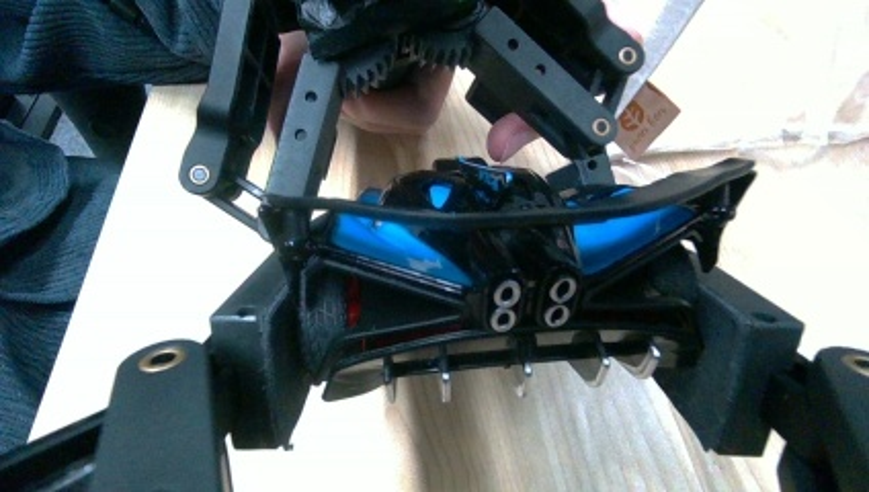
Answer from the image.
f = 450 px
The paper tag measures 17mm across.
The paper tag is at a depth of 175mm.
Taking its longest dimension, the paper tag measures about 28mm.
